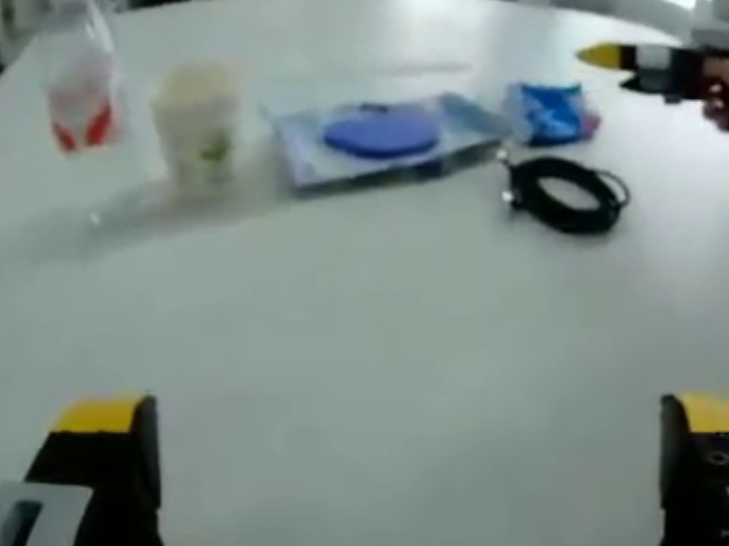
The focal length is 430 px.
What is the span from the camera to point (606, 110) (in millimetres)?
507

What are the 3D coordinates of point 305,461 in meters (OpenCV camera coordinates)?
(-0.027, 0.084, 0.179)

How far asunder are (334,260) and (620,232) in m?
0.233

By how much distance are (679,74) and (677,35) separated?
7.509 feet

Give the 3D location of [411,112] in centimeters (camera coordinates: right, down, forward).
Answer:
(4.5, -15.9, 40.6)

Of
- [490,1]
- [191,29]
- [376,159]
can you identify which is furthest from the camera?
[490,1]

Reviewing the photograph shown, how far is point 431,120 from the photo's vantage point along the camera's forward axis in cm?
39.3

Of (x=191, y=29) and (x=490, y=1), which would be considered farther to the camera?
(x=490, y=1)

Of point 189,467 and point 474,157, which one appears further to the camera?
point 474,157

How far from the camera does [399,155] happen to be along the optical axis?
345 mm

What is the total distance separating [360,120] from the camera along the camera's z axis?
38.2 centimetres

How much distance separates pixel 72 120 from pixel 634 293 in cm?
38.8

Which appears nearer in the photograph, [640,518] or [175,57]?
[640,518]

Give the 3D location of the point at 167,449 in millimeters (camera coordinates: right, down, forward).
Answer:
(-92, 83, 174)

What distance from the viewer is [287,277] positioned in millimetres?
255

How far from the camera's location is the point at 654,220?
0.326m

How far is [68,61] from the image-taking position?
7.40 inches

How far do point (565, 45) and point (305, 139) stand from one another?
74.6 centimetres

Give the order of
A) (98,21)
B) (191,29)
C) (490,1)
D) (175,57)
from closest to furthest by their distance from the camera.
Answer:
(98,21), (175,57), (191,29), (490,1)

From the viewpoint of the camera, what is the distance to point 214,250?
26.5 centimetres

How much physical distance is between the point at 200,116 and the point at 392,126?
0.189 meters

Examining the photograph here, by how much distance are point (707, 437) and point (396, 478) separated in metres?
0.133

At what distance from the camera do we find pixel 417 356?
223mm
